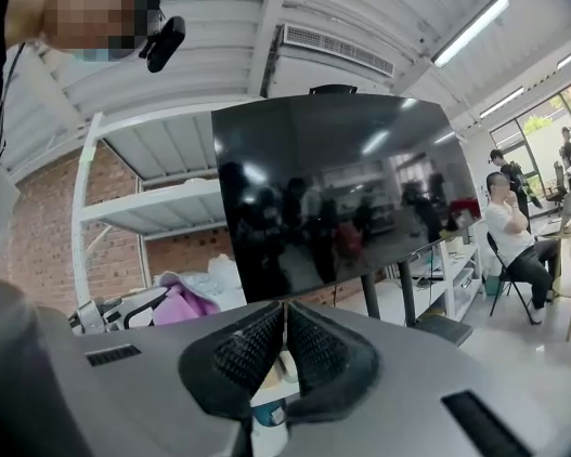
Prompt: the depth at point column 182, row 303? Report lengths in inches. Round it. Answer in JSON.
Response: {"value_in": 9}

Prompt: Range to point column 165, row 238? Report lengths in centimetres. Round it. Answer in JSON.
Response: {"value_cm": 107}

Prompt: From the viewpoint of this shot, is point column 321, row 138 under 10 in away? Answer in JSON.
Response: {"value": false}

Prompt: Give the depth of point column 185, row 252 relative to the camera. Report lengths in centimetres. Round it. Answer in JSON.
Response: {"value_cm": 111}

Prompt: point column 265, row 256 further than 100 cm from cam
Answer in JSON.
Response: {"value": false}

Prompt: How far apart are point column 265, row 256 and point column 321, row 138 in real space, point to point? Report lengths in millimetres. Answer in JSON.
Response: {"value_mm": 454}

